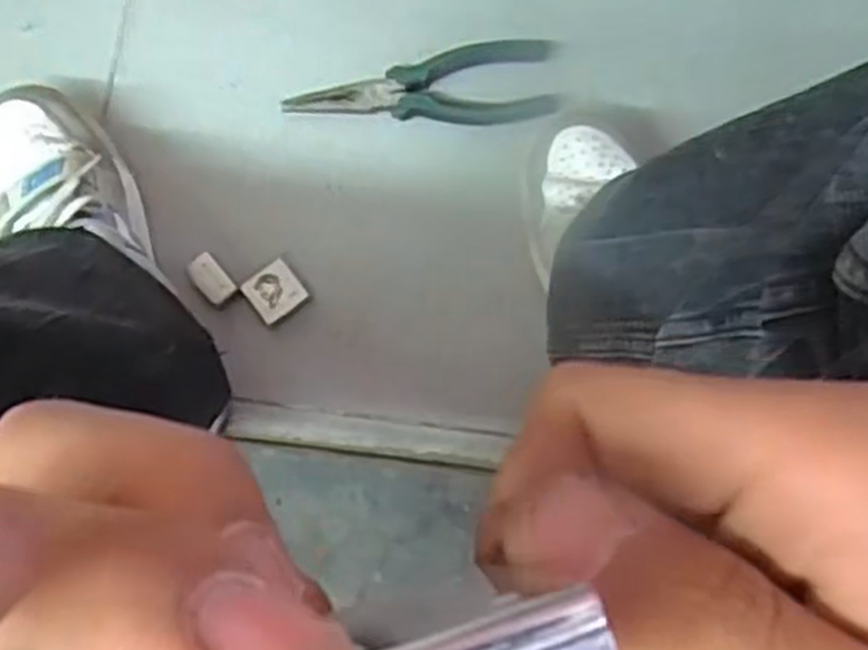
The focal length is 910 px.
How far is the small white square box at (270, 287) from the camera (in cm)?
64.5
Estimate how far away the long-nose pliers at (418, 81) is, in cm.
67.4
